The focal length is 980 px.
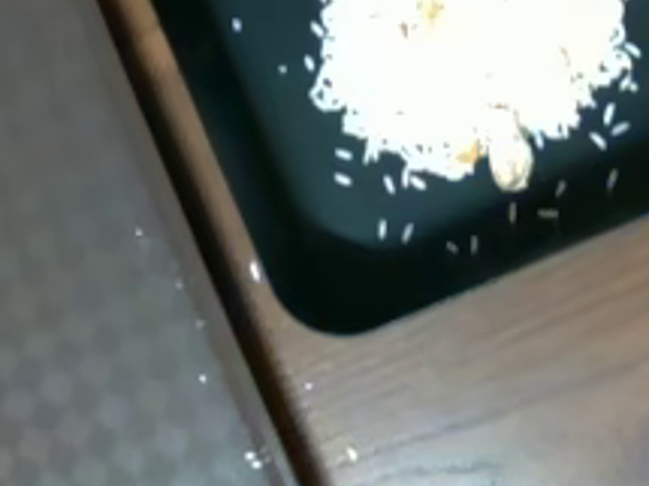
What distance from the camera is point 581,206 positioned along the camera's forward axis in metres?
0.33

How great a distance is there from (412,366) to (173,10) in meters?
0.15

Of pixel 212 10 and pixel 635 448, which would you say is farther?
pixel 212 10

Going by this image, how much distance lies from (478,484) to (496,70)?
5.67 inches

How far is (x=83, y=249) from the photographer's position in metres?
0.37

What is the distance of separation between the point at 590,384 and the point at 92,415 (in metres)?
0.18

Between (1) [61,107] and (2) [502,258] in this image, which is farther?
(1) [61,107]

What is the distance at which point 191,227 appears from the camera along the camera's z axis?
0.36 m

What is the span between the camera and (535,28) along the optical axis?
0.33m

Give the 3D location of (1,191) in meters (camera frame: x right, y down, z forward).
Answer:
(-0.126, -0.020, 0.380)

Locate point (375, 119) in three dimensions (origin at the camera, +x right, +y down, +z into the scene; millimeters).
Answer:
(18, -44, 346)

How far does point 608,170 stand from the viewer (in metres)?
0.33

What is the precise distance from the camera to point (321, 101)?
0.35 meters

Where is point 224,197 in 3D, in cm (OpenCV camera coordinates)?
(-3.7, -1.7, 36.2)

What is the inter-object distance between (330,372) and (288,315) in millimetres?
26

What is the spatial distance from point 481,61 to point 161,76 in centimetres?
11.9

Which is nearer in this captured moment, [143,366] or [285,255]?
[285,255]

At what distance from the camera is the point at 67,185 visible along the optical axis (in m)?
0.37

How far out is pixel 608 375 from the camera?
33.5 cm

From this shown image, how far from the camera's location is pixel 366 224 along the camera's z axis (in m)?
0.35

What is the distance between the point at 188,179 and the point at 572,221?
13.9 centimetres
